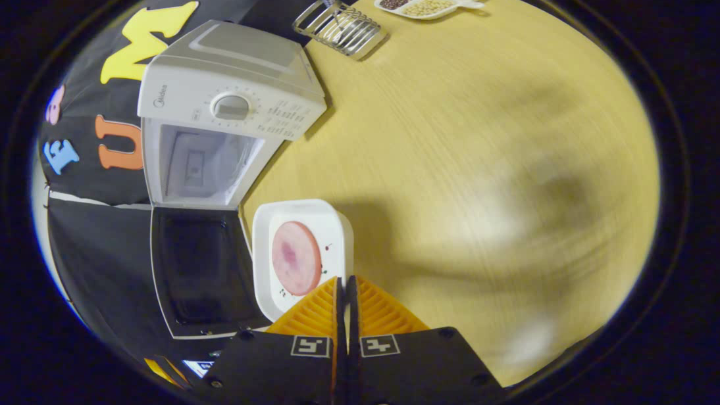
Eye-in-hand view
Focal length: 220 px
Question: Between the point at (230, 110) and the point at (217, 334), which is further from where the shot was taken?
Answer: point at (217, 334)

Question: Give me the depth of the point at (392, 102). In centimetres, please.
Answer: 20.8

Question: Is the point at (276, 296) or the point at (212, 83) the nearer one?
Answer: point at (212, 83)

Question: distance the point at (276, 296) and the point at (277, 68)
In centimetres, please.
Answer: 33.4

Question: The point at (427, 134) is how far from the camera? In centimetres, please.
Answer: 18.3

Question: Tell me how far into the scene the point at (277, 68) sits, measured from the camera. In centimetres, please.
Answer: 21.5

